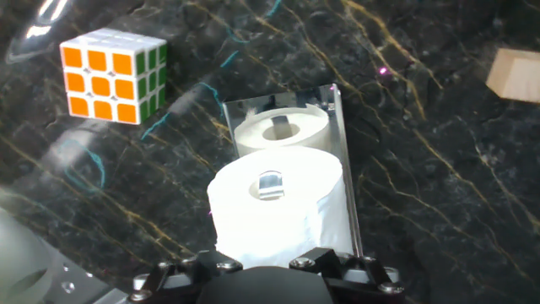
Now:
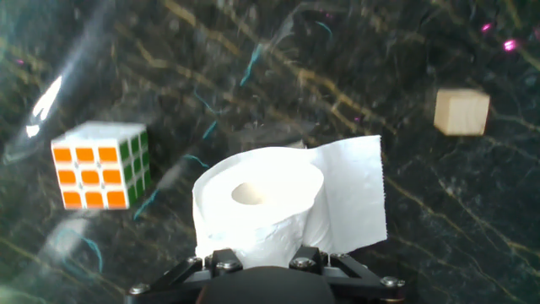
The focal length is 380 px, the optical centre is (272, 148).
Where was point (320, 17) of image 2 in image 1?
out of view
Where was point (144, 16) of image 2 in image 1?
out of view
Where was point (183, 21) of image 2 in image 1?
out of view
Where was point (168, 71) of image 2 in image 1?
out of view
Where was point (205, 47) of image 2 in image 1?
out of view
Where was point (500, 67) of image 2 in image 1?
out of view
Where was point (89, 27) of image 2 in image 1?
out of view
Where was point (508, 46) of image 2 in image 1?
out of view
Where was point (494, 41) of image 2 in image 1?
out of view
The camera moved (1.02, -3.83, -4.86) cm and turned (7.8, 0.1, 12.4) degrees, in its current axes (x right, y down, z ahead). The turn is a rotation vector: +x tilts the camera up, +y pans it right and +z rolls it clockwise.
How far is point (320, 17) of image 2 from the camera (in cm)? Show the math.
Match in image 1: out of view, so can't triangulate
Depth by eye: about 30.8 cm
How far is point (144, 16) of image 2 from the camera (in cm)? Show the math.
Match in image 1: out of view, so can't triangulate
Depth by eye: about 31.5 cm
